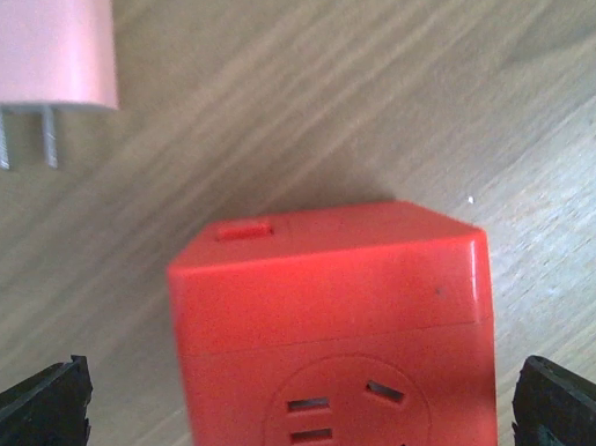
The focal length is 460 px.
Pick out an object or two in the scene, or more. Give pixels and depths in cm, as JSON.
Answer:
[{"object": "pink plug", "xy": [15, 25], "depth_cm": 10.0}, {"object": "red cube socket", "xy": [333, 348], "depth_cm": 8.0}]

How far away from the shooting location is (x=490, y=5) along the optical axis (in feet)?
0.426

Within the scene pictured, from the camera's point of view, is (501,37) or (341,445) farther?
(501,37)

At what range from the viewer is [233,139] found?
0.132 m

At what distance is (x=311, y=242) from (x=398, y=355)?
0.026 m

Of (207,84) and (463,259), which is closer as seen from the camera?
(463,259)

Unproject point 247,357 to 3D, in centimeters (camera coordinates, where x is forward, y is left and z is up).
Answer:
(7.9, 0.9, -2.4)

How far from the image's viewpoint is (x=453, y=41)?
5.15 inches

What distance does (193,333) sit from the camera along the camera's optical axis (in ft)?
0.256

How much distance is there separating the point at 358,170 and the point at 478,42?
5.1cm

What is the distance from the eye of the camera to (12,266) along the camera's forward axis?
0.135 meters

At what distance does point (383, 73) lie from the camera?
0.131 m

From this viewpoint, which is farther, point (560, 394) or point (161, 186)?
point (161, 186)

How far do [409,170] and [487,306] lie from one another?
63mm

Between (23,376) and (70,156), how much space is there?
0.233ft

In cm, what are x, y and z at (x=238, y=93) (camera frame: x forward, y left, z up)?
(13.1, 1.7, 3.7)

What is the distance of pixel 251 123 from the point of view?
13.2 cm

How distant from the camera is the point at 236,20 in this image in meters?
0.128
